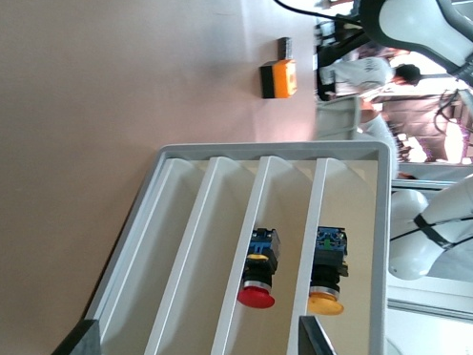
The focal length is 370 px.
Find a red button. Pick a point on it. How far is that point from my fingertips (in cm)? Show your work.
Where the fingertips would meet: pixel (201, 329), depth ≈ 16.4 cm
Red button: pixel (254, 297), depth ≈ 36.0 cm
Forward = object depth - fingertip depth = 36.0 - 16.4 = 19.6 cm
Right of the fingertips ≈ 3.9 cm
Down from the fingertips ≈ 4.3 cm
Distance = √(forward² + right² + down²) = √(19.6² + 3.9² + 4.3²) = 20.4 cm
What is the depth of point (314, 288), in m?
0.341
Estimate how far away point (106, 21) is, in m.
0.396
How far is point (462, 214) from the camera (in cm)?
80.2
